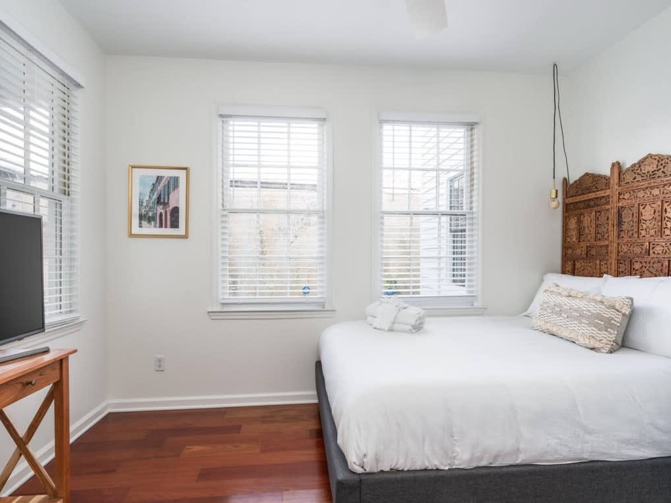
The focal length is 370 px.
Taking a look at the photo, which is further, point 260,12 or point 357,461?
point 260,12

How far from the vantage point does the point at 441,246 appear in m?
3.21

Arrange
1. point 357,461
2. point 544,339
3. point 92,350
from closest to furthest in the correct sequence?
point 357,461
point 544,339
point 92,350

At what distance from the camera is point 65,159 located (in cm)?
245

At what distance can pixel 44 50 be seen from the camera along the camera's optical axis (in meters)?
2.15

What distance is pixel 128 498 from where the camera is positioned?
6.04 feet

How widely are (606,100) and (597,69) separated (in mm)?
285

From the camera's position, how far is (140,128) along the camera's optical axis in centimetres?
293

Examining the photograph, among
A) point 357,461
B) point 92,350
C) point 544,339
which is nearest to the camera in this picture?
point 357,461

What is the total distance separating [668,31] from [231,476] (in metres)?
3.81

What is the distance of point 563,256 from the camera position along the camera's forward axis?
10.7 feet

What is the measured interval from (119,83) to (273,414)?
286 cm

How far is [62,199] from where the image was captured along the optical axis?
2.40 meters

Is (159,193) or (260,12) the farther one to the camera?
(159,193)

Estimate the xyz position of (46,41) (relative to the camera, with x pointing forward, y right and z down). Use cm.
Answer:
(222, -174, -126)

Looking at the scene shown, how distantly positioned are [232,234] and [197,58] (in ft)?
4.72

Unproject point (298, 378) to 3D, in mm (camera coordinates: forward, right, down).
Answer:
(3040, -304, 1053)

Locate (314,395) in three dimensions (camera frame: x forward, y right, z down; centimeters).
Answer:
(306, -18, 120)

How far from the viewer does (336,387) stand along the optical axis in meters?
1.74

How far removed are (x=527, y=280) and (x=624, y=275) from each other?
0.71 meters

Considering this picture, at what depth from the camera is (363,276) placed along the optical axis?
3101mm

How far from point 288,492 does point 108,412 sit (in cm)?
184
